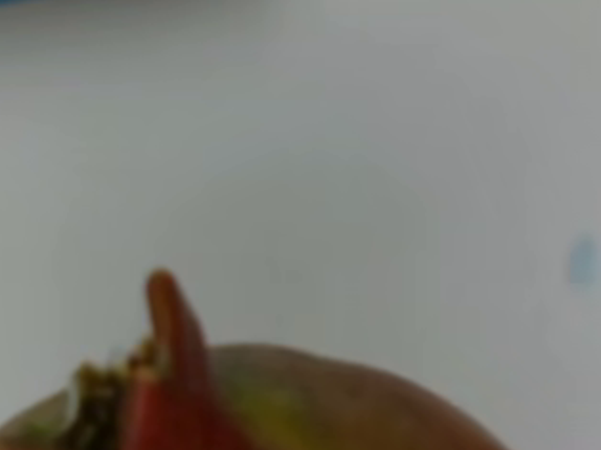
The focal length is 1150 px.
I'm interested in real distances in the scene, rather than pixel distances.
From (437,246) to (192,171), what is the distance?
0.05 meters

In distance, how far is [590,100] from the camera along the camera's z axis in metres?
0.22

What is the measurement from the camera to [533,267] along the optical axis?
22.6 cm

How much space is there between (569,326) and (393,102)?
5.8 cm

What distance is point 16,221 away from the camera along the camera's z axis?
0.644ft

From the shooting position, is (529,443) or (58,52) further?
(529,443)

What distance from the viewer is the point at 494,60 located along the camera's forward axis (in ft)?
0.71

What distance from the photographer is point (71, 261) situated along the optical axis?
7.89 inches

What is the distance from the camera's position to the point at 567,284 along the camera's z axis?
229 mm

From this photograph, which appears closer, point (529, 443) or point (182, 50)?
point (182, 50)

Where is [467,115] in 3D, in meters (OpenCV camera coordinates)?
(0.030, -0.020, 0.216)

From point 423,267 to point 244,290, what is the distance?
1.37 inches

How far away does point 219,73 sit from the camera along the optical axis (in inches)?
7.93

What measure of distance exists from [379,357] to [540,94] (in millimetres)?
56

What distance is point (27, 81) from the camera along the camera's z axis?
19.2cm

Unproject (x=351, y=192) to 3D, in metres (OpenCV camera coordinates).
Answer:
(0.009, -0.006, 0.213)

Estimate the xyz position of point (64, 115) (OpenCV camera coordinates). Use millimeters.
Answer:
(-40, -19, 195)

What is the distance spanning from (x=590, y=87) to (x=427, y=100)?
0.103ft

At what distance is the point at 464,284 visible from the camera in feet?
0.73

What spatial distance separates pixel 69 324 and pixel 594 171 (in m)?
0.10
